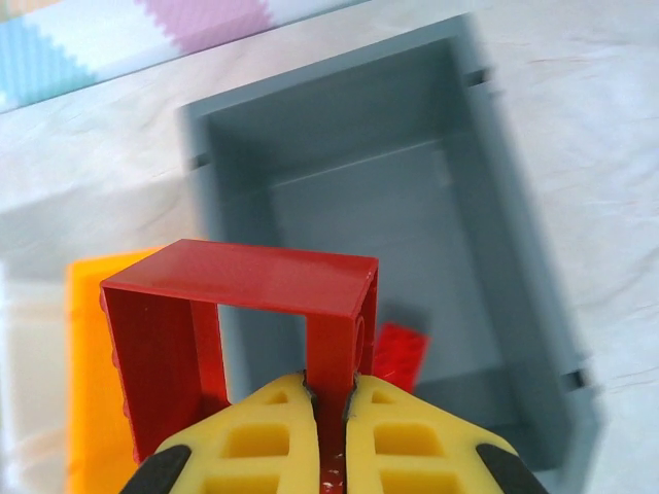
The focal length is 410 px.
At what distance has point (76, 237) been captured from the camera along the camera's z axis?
351 mm

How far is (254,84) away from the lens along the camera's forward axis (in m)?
0.206

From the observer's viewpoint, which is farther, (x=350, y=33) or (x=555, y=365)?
(x=350, y=33)

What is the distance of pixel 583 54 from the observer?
0.957ft

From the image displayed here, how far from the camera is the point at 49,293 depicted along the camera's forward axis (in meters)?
0.346

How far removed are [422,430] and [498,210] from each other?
0.146 meters

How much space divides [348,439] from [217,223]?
15.3 centimetres

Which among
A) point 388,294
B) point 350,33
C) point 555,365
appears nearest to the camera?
point 555,365

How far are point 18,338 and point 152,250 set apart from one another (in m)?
0.145

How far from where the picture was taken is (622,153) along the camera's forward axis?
27.5cm

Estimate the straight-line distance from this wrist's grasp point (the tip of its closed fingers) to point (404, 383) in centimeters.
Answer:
17.7

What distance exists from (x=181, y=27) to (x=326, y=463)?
36.8cm

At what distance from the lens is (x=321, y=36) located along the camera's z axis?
33.7 cm

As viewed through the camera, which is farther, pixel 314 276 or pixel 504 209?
pixel 504 209

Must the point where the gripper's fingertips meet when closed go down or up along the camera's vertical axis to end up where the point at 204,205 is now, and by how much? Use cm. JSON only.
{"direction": "up", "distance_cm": 5.7}

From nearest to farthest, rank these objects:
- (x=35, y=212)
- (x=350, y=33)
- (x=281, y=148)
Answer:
(x=281, y=148) → (x=350, y=33) → (x=35, y=212)

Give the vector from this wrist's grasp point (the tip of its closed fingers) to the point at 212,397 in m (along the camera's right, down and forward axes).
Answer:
(-0.036, 0.011, 0.031)

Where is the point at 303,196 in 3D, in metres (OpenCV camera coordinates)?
(-0.016, -0.040, 0.311)

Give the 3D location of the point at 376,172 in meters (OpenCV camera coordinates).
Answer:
(0.039, -0.057, 0.303)

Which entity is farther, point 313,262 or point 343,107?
point 343,107

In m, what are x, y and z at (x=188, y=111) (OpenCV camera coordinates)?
(-0.071, -0.072, 0.211)

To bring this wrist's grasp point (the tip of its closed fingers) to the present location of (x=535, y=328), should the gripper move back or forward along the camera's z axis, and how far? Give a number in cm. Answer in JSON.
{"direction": "forward", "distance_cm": 8.5}

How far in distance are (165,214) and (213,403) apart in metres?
0.246

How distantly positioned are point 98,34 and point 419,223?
0.998 feet

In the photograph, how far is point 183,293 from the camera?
0.082m

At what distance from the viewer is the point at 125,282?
8.6 cm

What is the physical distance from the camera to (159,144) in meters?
0.350
